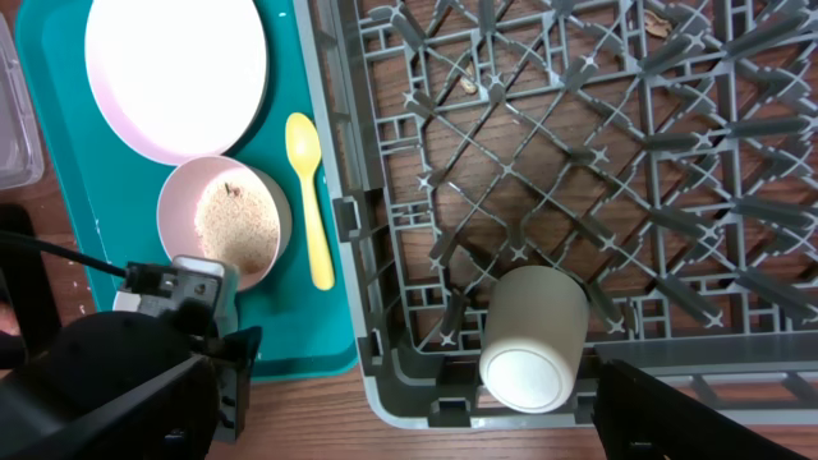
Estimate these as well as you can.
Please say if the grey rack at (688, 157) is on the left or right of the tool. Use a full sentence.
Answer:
From the hand's current position, the grey rack at (688, 157) is to the right.
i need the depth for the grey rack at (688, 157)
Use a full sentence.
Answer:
The image puts the grey rack at (688, 157) at a depth of 29.8 centimeters.
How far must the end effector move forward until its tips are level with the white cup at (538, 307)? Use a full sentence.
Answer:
Looking down the gripper's axis, the fingertips are behind the white cup at (538, 307) by 15.2 centimeters.
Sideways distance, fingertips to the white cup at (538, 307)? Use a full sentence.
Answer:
To be in line with the white cup at (538, 307), the fingertips should slide 8.6 centimeters to the right.
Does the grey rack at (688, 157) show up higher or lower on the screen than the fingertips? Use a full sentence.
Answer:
In the camera image, the grey rack at (688, 157) appears higher than the fingertips.
